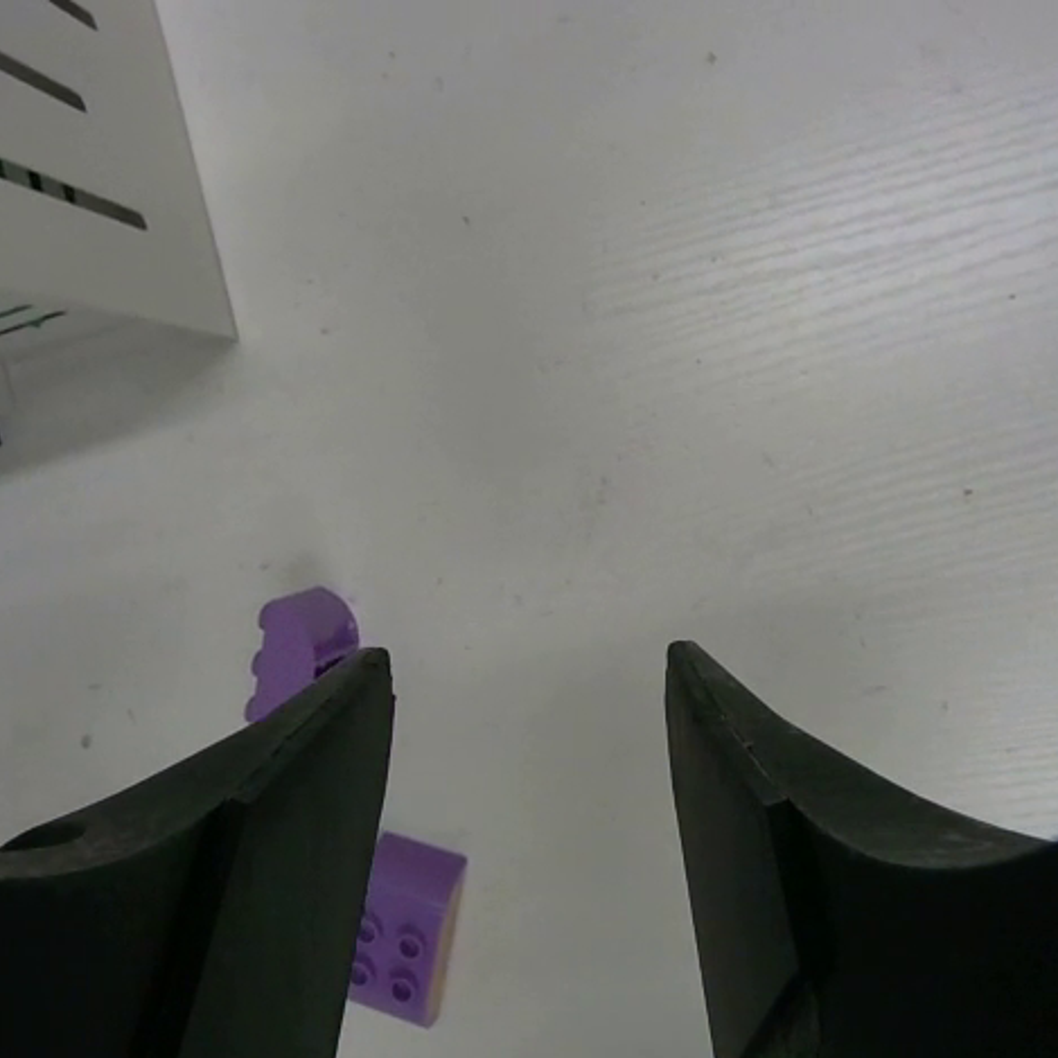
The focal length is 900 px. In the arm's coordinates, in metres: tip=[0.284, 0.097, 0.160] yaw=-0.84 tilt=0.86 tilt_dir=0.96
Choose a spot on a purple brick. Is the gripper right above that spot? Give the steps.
Purple brick: at (400, 959)
Where the gripper would land: (657, 587)
Error right in the picture ~ -0.084 m
Error up in the picture ~ -0.124 m
Picture right, in the arm's axes = (cos(yaw), sin(yaw)) = (cos(-0.84), sin(-0.84)) = (0.667, -0.745)
Picture up, in the arm's axes = (-sin(yaw), cos(yaw)) = (0.745, 0.667)
Move = error right * picture right + error up * picture up = -0.084 * (0.667, -0.745) + (-0.124) * (0.745, 0.667) = (-0.148, -0.020) m
New position = tip + move = (0.284, 0.097) + (-0.148, -0.020) = (0.136, 0.077) m
Distance to move = sqrt((-0.148)**2 + (-0.020)**2) = 0.149 m
Lined up (within 0.02 m)? 0.149 >= 0.02, so no
